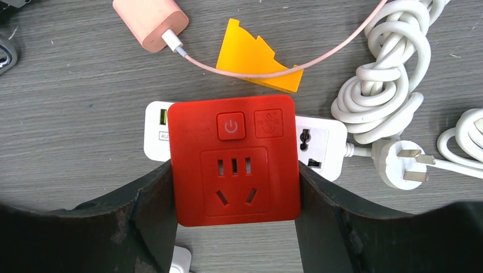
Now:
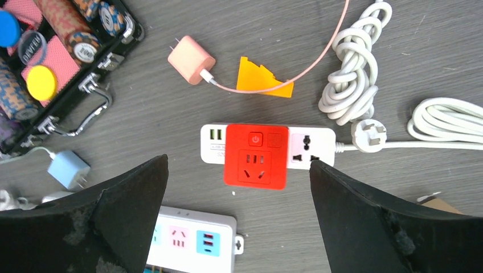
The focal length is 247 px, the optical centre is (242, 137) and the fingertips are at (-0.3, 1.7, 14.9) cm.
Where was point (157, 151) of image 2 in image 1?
[85, 143]
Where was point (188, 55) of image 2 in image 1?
[146, 3]
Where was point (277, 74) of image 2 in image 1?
[277, 55]
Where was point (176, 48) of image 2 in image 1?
out of view
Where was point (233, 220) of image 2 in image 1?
[186, 253]
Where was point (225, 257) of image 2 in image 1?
out of view
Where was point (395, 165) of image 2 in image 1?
[415, 202]
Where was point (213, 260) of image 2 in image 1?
out of view
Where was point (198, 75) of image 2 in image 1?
[158, 37]
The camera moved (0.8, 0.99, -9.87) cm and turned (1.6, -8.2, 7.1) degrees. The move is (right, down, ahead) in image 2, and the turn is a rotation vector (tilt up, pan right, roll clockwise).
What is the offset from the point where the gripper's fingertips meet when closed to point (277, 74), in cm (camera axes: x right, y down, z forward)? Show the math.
Same point in image 1: (277, 55)
Lens distortion: small
With the camera's turn undone = (277, 55) rotated by (-1.6, 8.2, -7.1) degrees = (303, 54)
Disparity in x = 303 - 277 = 26 px
Pixels from centre = 303 - 242 = 61 px
Depth = (focal length * move right - pixels from centre * move ahead) / disparity = (247 * 0.8 - 61 * (-9.87)) / 26 = (197.6 - (-602.07)) / 26 = 799.67 / 26 = 30.8 cm
Right of the camera = (x - centre x) * depth / focal length = (277 - 242) * 30.8 / 247 = 4.4 cm
Down from the camera = (y - centre y) * depth / focal length = (74 - 137) * 30.8 / 247 = -7.9 cm
Offset = (right, down, depth) - fingertips = (4.4, -7.9, 30.8) - (-0.3, 1.7, 14.9) = (4.7, -9.6, 15.9) cm
If I closed now, would that point be between the fingertips? no
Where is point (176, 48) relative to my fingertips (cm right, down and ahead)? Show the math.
Same point in image 1: out of view, so can't triangulate
Depth by eye: about 30.1 cm
Right of the camera = (x - centre x) * depth / focal length = (176 - 242) * 30.1 / 247 = -8.0 cm
Down from the camera = (y - centre y) * depth / focal length = (48 - 137) * 30.1 / 247 = -10.8 cm
Offset = (right, down, depth) - fingertips = (-8.0, -10.8, 30.1) - (-0.3, 1.7, 14.9) = (-7.7, -12.5, 15.2) cm
If I closed now, would that point be between the fingertips? no
